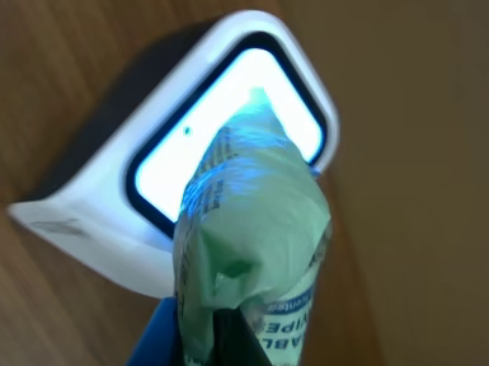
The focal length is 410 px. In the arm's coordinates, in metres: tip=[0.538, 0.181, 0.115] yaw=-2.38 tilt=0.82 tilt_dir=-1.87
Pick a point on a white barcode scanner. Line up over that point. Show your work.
White barcode scanner: at (99, 210)
Going straight down, the gripper lands at: (12, 229)
Error right in the picture ~ 0.012 m
Error up in the picture ~ 0.015 m
Picture right, in the arm's axes = (cos(yaw), sin(yaw)) = (cos(-2.38), sin(-2.38)) = (-0.724, -0.690)
Picture up, in the arm's axes = (-sin(yaw), cos(yaw)) = (0.690, -0.724)
Move = error right * picture right + error up * picture up = 0.012 * (-0.724, -0.690) + 0.015 * (0.690, -0.724) = (0.002, -0.019) m
New position = tip + move = (0.538, 0.181) + (0.002, -0.019) = (0.540, 0.162) m
Length of the move = sqrt(0.002**2 + (-0.019)**2) = 0.019 m
Lined up to begin with (within 0.02 m)? 0.019 < 0.02, so yes
